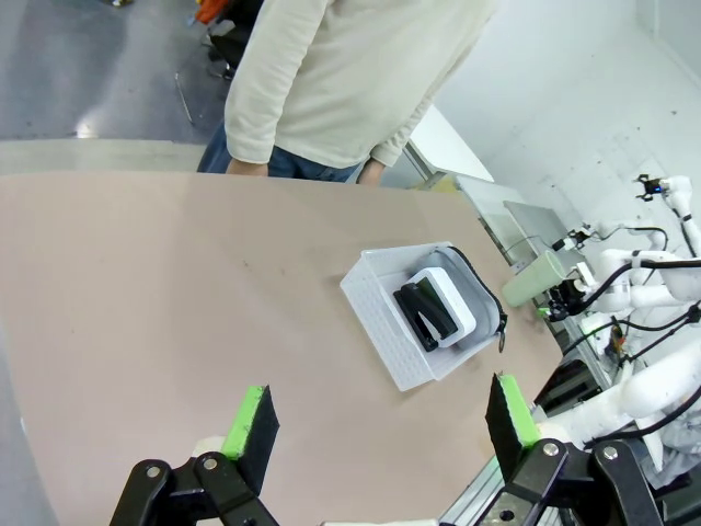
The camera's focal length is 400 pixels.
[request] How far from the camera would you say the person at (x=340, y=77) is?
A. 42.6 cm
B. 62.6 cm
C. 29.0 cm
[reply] B
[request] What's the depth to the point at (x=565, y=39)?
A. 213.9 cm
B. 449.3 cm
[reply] A
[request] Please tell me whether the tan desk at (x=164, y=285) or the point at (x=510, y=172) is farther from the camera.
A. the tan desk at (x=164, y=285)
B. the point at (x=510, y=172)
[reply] B
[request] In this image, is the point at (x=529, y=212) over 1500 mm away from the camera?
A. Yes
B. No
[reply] A
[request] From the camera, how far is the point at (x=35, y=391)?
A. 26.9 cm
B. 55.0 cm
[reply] A
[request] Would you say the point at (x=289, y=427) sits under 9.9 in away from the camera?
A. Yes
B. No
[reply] B
